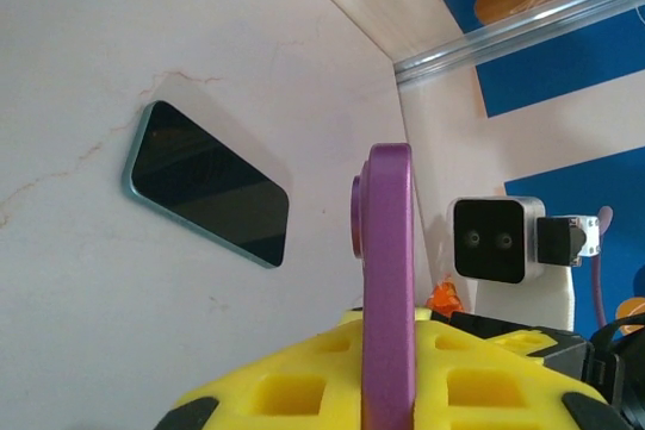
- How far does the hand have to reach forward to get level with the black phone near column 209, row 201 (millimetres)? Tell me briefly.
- Estimated 206 mm.
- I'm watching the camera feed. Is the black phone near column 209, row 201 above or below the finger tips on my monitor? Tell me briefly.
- In the image, the black phone near column 209, row 201 is above the finger tips.
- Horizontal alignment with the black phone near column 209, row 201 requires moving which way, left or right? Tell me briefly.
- Left, as far as I can tell.
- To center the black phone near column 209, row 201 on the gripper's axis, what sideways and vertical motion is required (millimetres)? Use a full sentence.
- It's 120 mm left and 84 mm down in the gripper's frame.
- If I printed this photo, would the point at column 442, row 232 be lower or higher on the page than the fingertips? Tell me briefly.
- The point at column 442, row 232 is higher in the photo.
